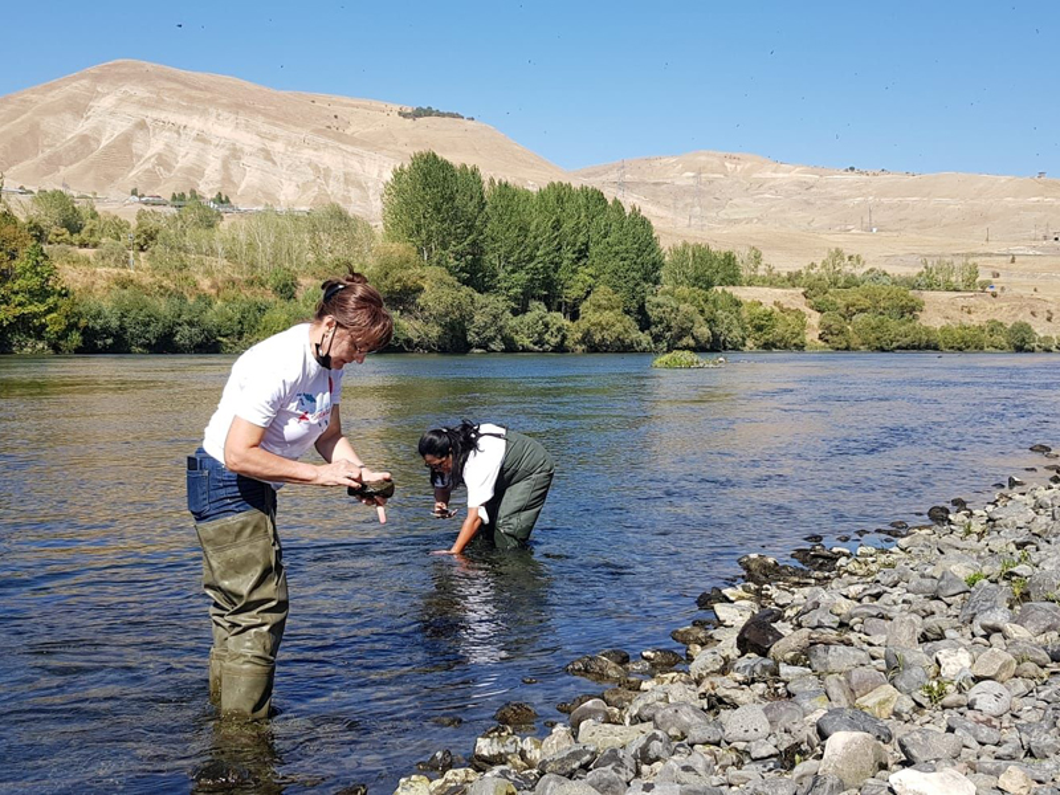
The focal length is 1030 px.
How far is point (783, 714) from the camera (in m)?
6.25
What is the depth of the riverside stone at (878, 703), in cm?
630.5
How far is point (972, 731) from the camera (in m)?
5.55
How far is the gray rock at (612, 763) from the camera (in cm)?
578.9
